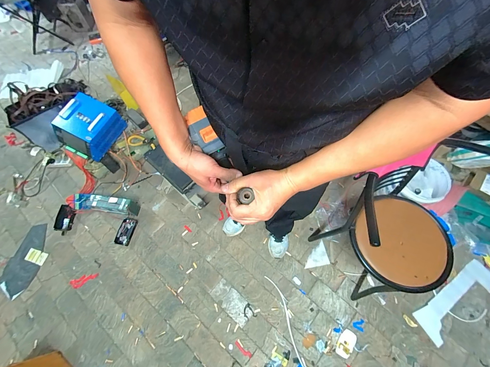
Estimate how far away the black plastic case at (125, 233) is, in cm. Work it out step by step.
Edge pixels: (131, 218), (120, 245)
Real size: about 17.0 cm
Size in pixels = sqrt((131 - 120)^2 + (245 - 218)^2) = 29 px
Focal length: about 220 px
Distance from the camera = focal length * real size / size in pixels = 220 * 17.0 / 29 = 129.0 cm
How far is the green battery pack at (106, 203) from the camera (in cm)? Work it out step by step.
Edge pixels: (73, 201), (140, 208)
Real size: about 39.9 cm
Size in pixels = sqrt((140 - 73)^2 + (208 - 201)^2) = 67 px
Distance from the camera = focal length * real size / size in pixels = 220 * 39.9 / 67 = 131.0 cm
